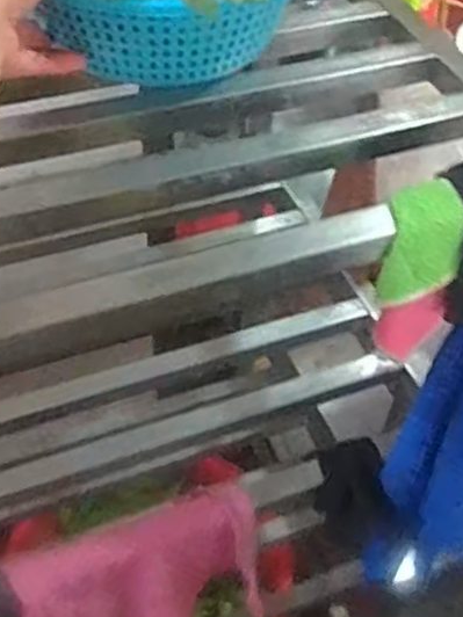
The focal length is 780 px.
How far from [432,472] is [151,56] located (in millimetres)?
453

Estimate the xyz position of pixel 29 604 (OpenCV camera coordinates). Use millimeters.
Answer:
(-169, 247, 662)

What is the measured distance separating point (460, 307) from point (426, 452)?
0.734 feet

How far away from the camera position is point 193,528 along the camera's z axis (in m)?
0.703

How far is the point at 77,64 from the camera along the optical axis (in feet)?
1.750

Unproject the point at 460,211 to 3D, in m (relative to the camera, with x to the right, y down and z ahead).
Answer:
(0.147, -0.062, 0.495)

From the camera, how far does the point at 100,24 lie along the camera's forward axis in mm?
516

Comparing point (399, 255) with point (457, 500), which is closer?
point (399, 255)

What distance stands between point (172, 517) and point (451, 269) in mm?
346

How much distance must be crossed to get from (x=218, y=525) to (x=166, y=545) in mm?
50

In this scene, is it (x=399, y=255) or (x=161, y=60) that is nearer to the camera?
(x=399, y=255)

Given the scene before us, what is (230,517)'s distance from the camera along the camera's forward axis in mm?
710

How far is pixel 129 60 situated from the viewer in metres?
0.544

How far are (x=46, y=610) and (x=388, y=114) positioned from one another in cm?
49.3

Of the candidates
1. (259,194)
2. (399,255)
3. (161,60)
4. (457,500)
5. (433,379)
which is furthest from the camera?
(259,194)

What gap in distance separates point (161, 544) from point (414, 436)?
24.8 cm

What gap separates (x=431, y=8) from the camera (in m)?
1.096

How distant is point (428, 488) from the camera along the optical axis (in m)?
0.743

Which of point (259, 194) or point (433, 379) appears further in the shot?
point (259, 194)

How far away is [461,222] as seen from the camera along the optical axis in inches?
19.40

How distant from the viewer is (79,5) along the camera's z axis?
0.501 metres

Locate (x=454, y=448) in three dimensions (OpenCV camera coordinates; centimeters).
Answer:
(20.3, 12.7, 70.8)

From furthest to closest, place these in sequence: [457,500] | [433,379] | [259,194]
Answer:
[259,194] → [457,500] → [433,379]
